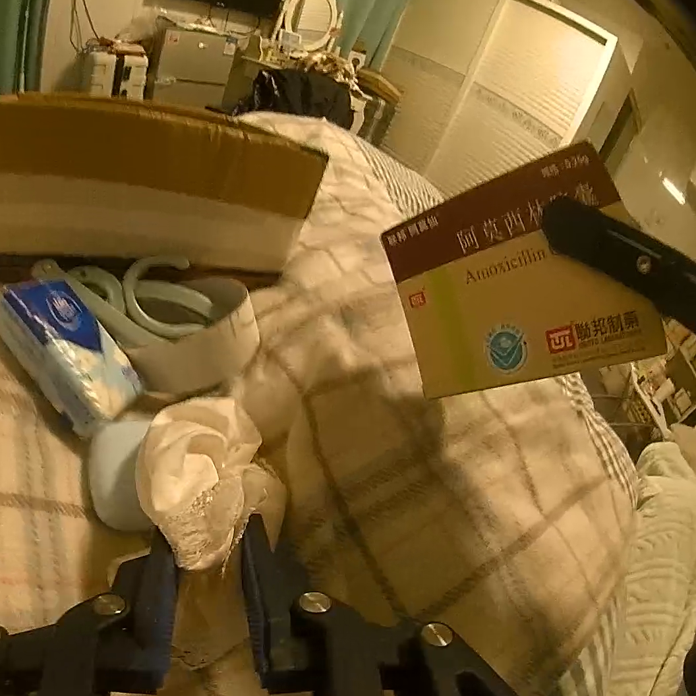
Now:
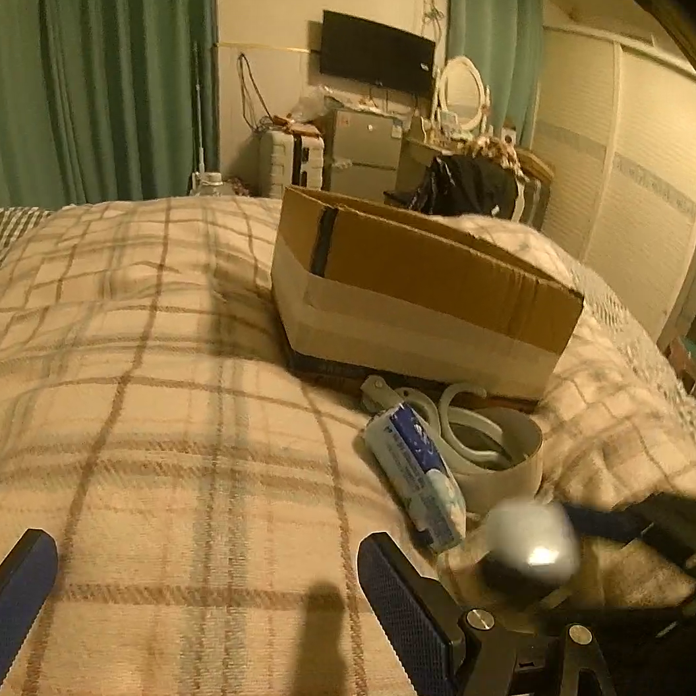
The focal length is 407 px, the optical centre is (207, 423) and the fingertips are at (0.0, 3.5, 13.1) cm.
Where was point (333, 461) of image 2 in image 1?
out of view
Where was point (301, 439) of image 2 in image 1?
out of view
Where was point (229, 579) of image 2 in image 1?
out of view
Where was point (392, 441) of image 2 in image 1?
[7, 317]
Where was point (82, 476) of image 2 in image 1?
out of view
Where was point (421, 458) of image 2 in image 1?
[42, 331]
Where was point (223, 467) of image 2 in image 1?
out of view
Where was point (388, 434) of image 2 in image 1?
[3, 310]
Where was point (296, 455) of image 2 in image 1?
out of view
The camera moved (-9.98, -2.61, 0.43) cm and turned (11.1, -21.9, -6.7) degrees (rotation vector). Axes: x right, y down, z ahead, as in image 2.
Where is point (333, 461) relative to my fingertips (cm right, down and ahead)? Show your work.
Match in image 1: out of view, so can't triangulate
Estimated depth ≈ 16.6 cm
Right of the camera ≈ 5.4 cm
Down from the camera ≈ 1.6 cm
From the fingertips = (right, down, depth) - fingertips = (5.4, 1.6, 16.6) - (0.0, 3.5, 13.1) = (5.4, -1.9, 3.5) cm
Between the fingers? no
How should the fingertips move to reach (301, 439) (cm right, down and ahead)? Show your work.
Match in image 1: out of view, so can't triangulate
Estimated depth ≈ 17.0 cm
Right of the camera = (x - centre x) × depth / focal length = (301 - 207) × 17.0 / 407 = 3.9 cm
Down from the camera = (y - centre y) × depth / focal length = (439 - 423) × 17.0 / 407 = 0.7 cm
From the fingertips = (right, down, depth) - fingertips = (3.9, 0.7, 17.0) - (0.0, 3.5, 13.1) = (3.9, -2.8, 3.9) cm
Between the fingers? no
